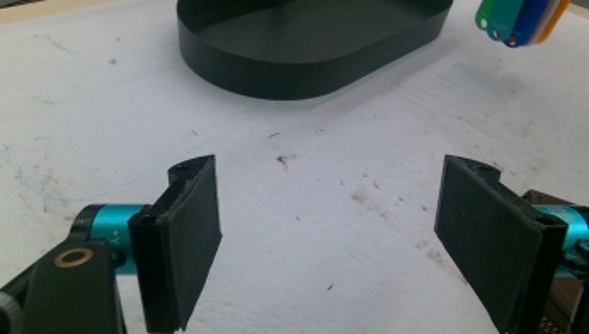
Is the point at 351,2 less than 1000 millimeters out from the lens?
yes
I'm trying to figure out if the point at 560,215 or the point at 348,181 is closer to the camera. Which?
the point at 560,215
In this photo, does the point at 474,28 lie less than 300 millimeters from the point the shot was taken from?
no
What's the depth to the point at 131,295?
~157 millimeters
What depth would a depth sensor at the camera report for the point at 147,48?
~295 millimeters
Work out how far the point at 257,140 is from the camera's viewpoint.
~236 millimeters
